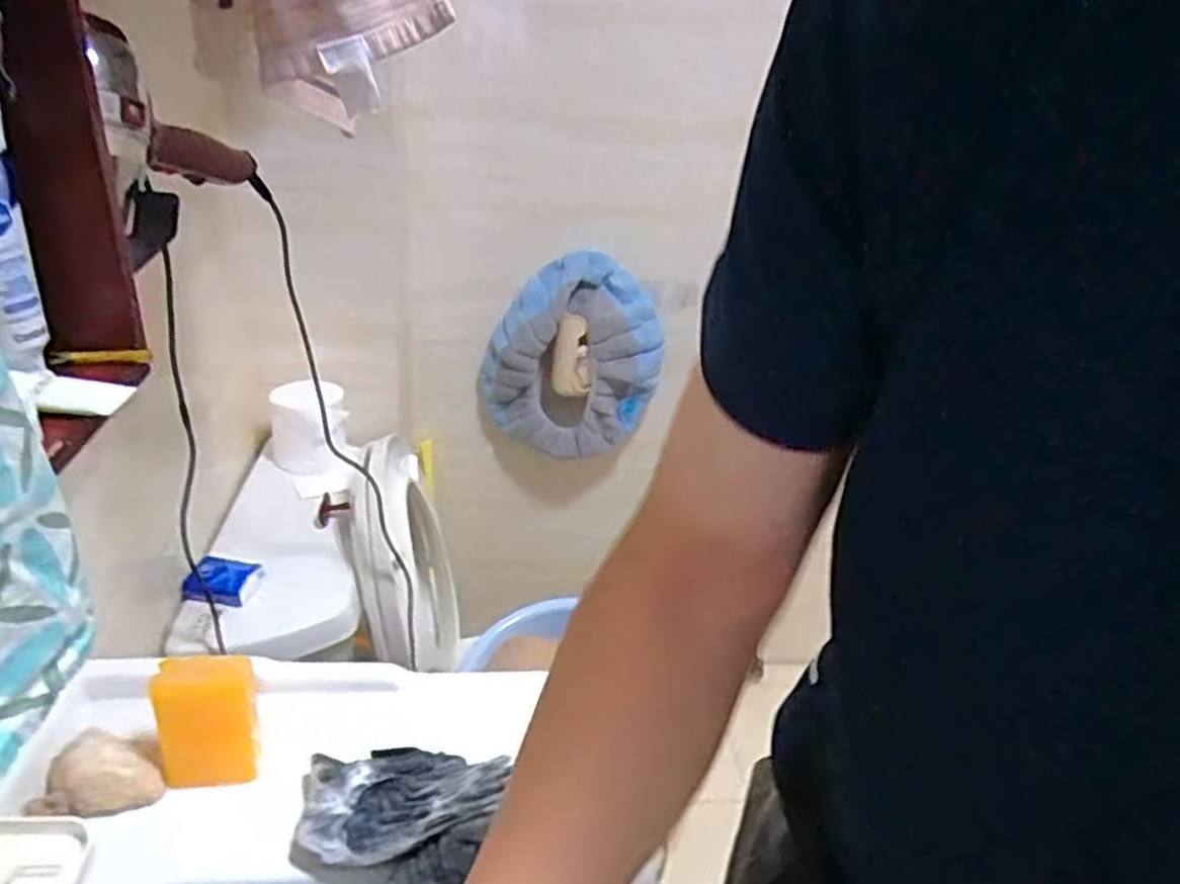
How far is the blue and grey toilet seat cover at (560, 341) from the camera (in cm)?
145.7
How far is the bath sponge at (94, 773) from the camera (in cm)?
60.0
